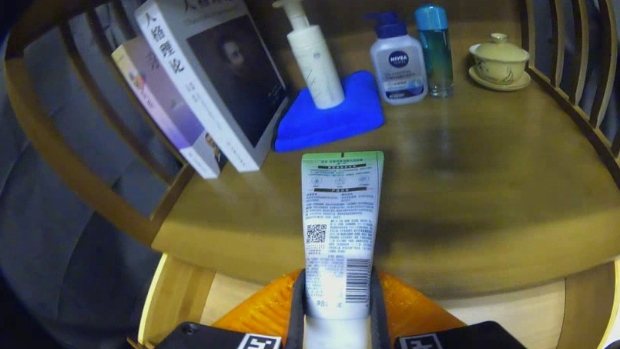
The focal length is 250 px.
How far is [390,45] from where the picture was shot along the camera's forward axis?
0.765ft

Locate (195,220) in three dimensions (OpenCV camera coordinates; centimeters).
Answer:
(-14.2, 6.4, 28.4)

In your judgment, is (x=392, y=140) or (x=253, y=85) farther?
(x=253, y=85)

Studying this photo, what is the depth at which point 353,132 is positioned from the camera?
0.929 feet

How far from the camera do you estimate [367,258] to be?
11.8 cm

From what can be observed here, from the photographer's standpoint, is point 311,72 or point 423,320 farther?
point 311,72

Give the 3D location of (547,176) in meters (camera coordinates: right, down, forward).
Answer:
(0.206, 0.003, 0.148)

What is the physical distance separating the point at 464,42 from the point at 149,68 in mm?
426

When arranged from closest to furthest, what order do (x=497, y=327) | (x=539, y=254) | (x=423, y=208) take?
(x=497, y=327), (x=539, y=254), (x=423, y=208)

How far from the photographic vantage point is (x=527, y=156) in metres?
0.172

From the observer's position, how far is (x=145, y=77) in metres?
0.219

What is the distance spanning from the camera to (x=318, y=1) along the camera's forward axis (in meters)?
0.291

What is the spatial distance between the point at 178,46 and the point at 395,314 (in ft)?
0.919

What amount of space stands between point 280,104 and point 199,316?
392 millimetres

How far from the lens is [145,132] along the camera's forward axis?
0.947 ft

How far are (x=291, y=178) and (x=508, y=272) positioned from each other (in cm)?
22.9

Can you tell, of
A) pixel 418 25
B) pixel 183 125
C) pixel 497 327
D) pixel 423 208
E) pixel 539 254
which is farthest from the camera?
pixel 183 125

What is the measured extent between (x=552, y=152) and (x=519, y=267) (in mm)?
143

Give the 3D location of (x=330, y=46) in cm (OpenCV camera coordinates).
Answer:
(2.5, -23.1, 35.0)

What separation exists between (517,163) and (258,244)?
25.7 cm

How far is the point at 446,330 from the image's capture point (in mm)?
59

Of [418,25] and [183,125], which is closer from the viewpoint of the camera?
[418,25]

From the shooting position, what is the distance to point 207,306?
1.041 feet
